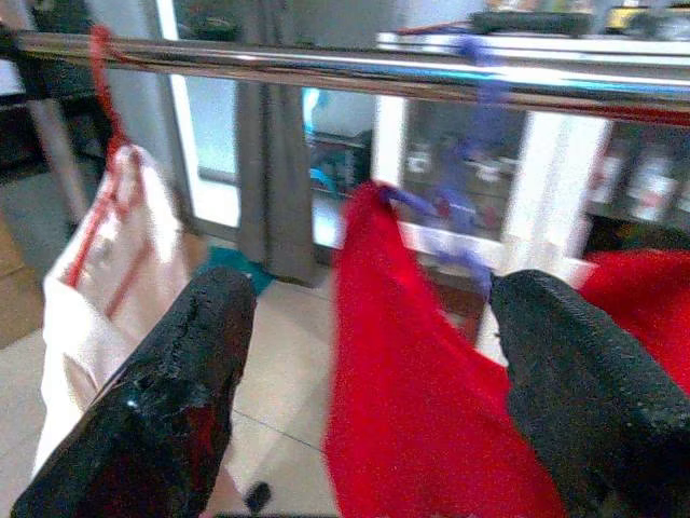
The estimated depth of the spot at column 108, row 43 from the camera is 31 cm.
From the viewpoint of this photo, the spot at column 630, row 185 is 83 cm away.
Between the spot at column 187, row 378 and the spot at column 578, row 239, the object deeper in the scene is the spot at column 578, row 239.
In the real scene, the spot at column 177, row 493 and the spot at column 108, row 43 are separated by 34 cm, point to point.
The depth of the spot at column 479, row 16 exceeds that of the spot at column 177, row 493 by 78 cm.
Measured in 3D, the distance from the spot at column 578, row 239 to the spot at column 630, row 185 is 14 cm.
